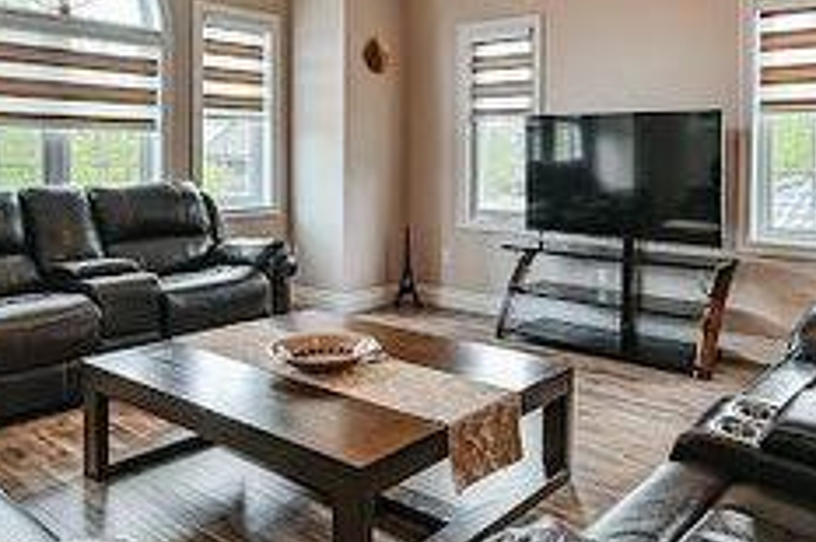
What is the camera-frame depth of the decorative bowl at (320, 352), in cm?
274.8
